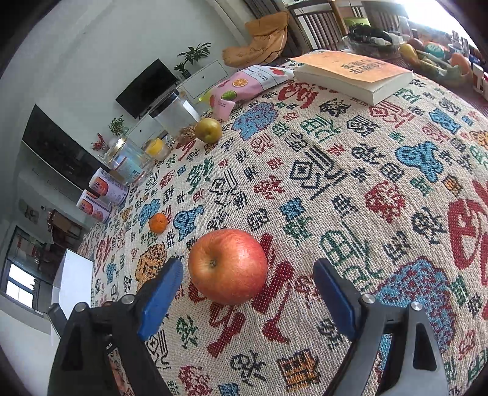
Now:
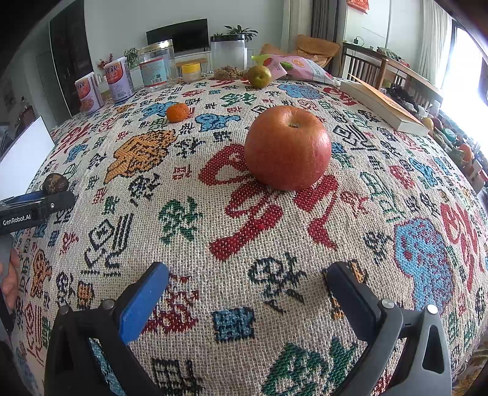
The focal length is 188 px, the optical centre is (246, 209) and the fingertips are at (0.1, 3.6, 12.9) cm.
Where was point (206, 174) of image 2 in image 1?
[192, 291]
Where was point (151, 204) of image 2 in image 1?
[170, 322]
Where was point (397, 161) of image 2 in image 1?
[378, 175]
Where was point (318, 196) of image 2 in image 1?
[273, 293]
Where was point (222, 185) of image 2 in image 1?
[203, 301]
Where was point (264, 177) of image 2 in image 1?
[218, 301]
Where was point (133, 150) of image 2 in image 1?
[145, 272]
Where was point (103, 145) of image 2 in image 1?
[126, 265]
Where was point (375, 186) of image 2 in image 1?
[340, 248]
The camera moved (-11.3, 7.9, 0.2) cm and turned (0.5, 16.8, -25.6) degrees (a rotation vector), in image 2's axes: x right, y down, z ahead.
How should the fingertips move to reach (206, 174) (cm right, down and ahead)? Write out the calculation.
In image 1: (192, 291)
Lens distortion: too large to triangulate
Depth by eye ≈ 16.1 cm
Right of the camera = (x − centre x) × depth ÷ focal length = (206 − 246) × 16.1 ÷ 188 = -3.4 cm
Down from the camera = (y − centre y) × depth ÷ focal length = (174 − 209) × 16.1 ÷ 188 = -3.0 cm
From the fingertips = (right, down, depth) − fingertips = (-3.4, -3.0, 16.1) − (0.1, 3.6, 12.9) = (-3.5, -6.6, 3.2) cm
If I closed now, would that point be between the fingertips? no
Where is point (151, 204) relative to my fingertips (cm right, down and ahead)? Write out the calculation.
In image 1: (170, 322)
Lens distortion: too large to triangulate
Depth by eye ≈ 14.1 cm
Right of the camera ≈ -7.8 cm
Down from the camera ≈ -0.4 cm
From the fingertips = (right, down, depth) − fingertips = (-7.8, -0.4, 14.1) − (0.1, 3.6, 12.9) = (-7.9, -4.0, 1.2) cm
If I closed now, would that point be between the fingertips? no
